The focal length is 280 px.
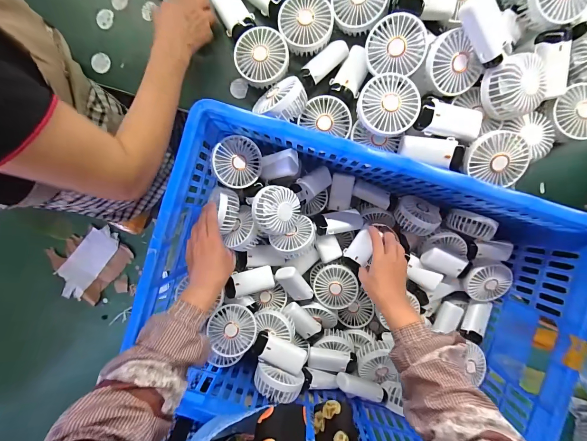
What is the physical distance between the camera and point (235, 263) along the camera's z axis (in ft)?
1.870

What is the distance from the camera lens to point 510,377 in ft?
1.642

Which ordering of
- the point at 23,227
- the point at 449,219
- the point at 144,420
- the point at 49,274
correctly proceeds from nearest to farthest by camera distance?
1. the point at 144,420
2. the point at 449,219
3. the point at 23,227
4. the point at 49,274

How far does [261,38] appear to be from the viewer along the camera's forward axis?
1.483 ft

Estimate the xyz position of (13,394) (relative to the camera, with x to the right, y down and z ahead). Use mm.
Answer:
(-1206, 748, 1212)

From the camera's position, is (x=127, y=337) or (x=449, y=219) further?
(x=449, y=219)

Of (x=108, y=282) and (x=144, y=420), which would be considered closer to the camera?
(x=144, y=420)

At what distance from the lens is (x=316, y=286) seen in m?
0.568

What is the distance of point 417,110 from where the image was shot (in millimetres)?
409

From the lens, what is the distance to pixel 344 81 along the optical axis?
1.496 feet

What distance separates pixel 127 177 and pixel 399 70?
42.8cm

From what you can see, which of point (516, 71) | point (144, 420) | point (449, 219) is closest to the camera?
point (144, 420)

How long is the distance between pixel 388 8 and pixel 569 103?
31.7 centimetres

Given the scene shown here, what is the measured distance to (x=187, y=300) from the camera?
41.1 centimetres

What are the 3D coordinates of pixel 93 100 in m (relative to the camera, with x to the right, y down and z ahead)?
(-0.337, -0.202, 0.473)

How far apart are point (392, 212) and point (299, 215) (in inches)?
7.64

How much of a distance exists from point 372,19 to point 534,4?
0.216 metres

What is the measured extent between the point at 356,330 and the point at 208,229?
0.392 m

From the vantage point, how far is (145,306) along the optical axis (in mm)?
423

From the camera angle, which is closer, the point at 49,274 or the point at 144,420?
the point at 144,420

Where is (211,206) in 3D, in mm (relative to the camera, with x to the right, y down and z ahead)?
(-143, -25, 489)

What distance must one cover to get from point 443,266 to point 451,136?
254 millimetres

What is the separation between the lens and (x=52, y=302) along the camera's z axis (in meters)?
1.199
